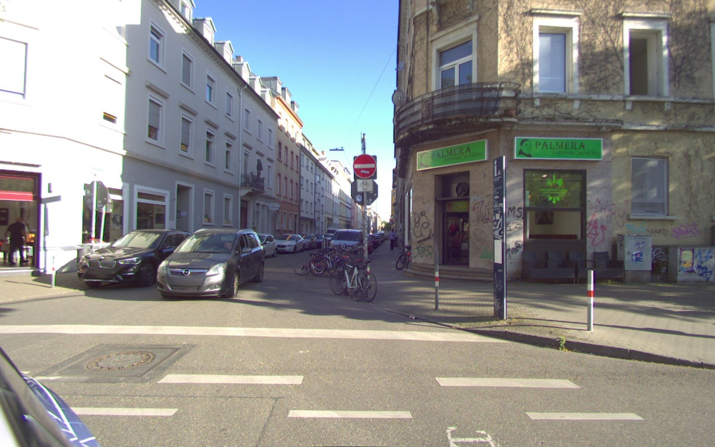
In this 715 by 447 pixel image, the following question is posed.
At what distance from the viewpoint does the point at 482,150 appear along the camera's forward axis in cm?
1082

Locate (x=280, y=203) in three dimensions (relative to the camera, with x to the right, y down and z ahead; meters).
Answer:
(-6.24, -1.57, 32.71)

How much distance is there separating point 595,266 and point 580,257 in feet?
1.66

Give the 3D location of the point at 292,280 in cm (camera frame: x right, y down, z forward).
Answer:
(-212, 201, 1316)

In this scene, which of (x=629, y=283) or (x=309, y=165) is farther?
(x=309, y=165)

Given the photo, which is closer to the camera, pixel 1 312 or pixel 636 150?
pixel 1 312

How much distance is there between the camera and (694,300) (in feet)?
27.1

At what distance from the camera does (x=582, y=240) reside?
10877mm

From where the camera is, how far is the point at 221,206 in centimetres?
2396

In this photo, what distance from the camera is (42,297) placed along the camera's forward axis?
9.36m

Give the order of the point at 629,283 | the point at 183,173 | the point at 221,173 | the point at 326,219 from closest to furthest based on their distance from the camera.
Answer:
the point at 629,283 → the point at 183,173 → the point at 221,173 → the point at 326,219

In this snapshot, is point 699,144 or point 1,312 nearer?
point 1,312

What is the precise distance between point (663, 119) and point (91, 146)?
1857 cm

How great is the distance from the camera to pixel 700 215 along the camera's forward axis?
10678 millimetres

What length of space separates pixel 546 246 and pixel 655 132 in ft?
15.1

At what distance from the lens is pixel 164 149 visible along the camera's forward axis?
58.4 ft

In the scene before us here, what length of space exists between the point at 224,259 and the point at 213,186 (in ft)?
50.6

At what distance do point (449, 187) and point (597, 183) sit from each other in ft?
13.6

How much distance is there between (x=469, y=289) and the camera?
32.8ft

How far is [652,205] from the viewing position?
10.8m

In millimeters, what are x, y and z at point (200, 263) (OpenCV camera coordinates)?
(-3427, 906, 8387)

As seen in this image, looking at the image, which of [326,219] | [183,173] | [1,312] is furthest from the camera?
[326,219]

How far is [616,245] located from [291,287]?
31.2ft
